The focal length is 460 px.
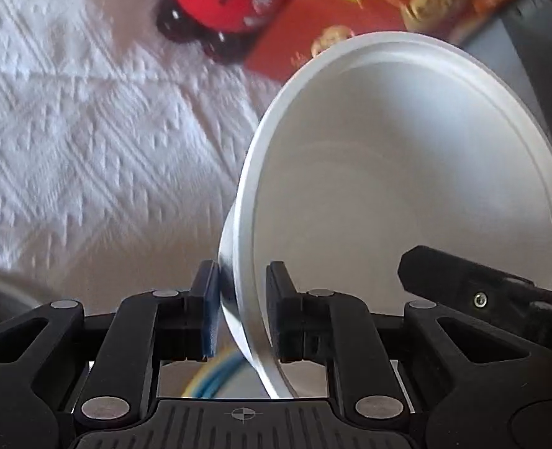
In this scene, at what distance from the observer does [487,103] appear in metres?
0.167

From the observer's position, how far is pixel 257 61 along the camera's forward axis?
391 mm

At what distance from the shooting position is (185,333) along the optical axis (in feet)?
0.324

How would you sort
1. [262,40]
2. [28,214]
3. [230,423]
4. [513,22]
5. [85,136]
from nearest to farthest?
[230,423], [28,214], [85,136], [262,40], [513,22]

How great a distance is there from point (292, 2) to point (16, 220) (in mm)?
253

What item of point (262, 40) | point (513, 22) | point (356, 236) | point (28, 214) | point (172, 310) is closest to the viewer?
point (172, 310)

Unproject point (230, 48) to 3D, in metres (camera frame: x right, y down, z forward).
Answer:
(-0.039, -0.152, 0.381)

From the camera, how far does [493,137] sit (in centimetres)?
17.3

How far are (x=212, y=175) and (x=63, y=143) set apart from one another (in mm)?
116

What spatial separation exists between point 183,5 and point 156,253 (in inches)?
7.43

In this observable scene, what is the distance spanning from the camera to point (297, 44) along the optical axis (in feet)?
1.179

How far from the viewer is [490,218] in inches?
7.20

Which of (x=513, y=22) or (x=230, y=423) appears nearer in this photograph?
(x=230, y=423)

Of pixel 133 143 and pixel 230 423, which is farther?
pixel 133 143

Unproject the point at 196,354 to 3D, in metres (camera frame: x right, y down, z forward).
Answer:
(-0.017, 0.030, 0.102)

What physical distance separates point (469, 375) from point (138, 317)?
6.1 centimetres

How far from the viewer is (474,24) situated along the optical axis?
38.3 centimetres

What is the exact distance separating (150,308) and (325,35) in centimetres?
30.6

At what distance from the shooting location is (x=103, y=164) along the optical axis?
316 millimetres

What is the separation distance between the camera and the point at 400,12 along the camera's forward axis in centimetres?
30.2

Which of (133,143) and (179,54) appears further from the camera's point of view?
(179,54)

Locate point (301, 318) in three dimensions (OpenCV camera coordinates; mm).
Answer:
(6, 21, 102)

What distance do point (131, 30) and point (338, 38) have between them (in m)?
0.170
